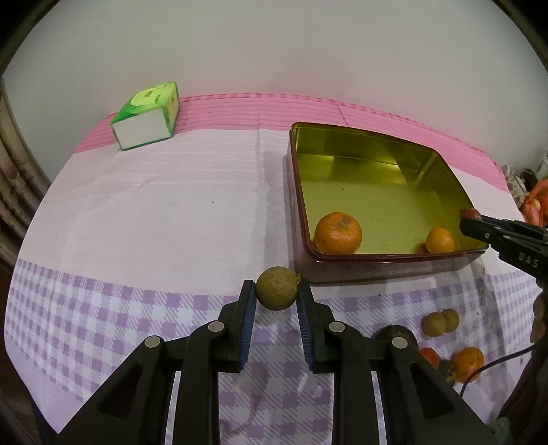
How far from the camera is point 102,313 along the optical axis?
0.450 ft

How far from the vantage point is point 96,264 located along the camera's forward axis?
0.529 feet

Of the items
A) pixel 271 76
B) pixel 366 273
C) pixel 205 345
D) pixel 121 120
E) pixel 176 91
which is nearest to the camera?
pixel 205 345

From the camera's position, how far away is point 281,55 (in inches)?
11.94

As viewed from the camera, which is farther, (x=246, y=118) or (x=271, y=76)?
(x=271, y=76)

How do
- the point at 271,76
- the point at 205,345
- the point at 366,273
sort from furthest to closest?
1. the point at 271,76
2. the point at 366,273
3. the point at 205,345

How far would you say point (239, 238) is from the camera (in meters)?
0.19

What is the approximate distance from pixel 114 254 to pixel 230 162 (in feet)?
0.57

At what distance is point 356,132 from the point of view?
233 millimetres

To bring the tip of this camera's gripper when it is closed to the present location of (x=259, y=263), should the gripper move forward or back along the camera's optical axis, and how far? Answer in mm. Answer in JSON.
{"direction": "forward", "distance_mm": 50}

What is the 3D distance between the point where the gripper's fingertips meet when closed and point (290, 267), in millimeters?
52

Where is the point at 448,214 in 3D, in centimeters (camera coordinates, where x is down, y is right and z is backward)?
(-2.5, 24.9, -22.5)

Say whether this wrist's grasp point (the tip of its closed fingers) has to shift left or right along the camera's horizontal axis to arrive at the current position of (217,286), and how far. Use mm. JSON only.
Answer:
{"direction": "left", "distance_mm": 47}

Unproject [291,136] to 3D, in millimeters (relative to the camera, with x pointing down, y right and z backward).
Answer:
(-102, 18, -207)

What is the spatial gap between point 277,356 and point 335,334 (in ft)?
0.28

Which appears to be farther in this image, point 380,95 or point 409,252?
point 380,95

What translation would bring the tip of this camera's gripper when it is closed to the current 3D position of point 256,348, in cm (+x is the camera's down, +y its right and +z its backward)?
(5.3, -1.4, -1.1)

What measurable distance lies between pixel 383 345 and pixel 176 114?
1.341 feet

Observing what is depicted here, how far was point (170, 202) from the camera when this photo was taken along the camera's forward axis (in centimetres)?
21.0

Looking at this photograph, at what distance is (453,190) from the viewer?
0.689ft

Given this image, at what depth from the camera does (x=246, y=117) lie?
31.4cm

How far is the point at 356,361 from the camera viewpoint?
58 mm

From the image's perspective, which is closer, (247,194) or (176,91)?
(247,194)

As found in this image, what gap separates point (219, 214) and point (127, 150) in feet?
0.75

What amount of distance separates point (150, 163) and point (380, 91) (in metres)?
0.47

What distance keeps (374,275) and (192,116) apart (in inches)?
14.72

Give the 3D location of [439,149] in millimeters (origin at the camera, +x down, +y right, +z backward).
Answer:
(-185, 369, -337)
